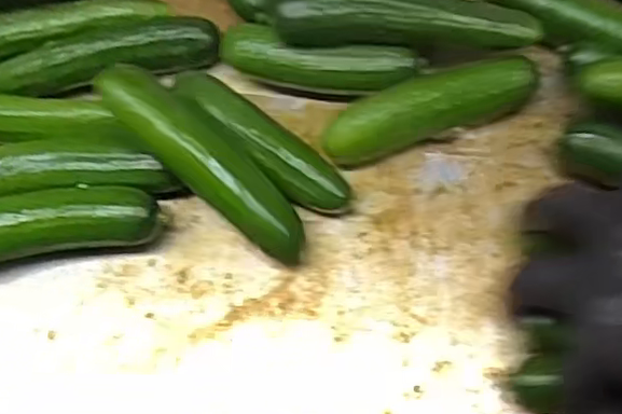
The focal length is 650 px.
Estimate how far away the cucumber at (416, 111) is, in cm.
37.4
